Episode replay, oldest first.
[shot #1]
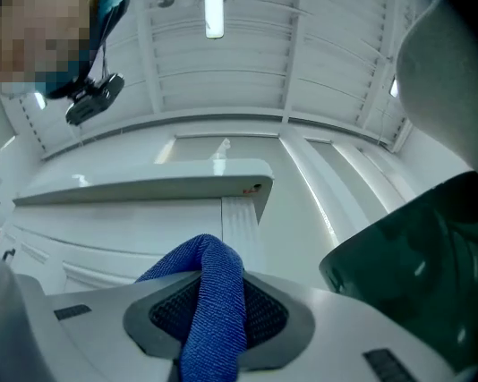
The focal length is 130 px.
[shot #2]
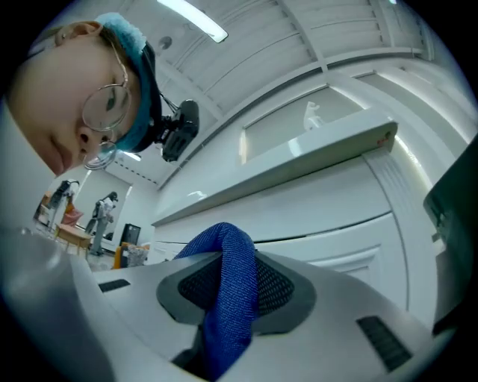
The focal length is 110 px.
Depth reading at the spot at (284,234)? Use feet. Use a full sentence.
The estimated depth of the spot at (284,234) from the camera is 0.5 feet.
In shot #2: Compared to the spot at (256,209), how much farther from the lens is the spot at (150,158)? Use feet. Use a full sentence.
The depth gap between the spot at (256,209) and the farther spot at (150,158) is 8.0 feet.
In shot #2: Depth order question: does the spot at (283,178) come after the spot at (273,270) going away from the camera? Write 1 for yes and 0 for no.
1
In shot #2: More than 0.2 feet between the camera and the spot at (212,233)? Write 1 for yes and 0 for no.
1
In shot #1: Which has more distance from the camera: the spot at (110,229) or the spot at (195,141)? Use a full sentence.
Ranking the spot at (195,141) and the spot at (110,229) by depth, the farther comes out as the spot at (195,141).
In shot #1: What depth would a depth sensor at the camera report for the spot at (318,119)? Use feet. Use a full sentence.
Looking through the camera, the spot at (318,119) is about 6.8 feet away.
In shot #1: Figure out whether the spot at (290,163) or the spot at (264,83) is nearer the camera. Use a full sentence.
For the spot at (264,83) versus the spot at (290,163), closer to the camera is the spot at (290,163).
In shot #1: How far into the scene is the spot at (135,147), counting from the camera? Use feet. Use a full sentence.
The spot at (135,147) sits 4.6 feet from the camera.
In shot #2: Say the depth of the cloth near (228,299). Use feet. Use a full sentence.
The photo places the cloth near (228,299) at a depth of 0.2 feet.
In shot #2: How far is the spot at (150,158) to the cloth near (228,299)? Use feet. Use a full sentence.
The 3D distance between the spot at (150,158) and the cloth near (228,299) comes to 12.4 feet.
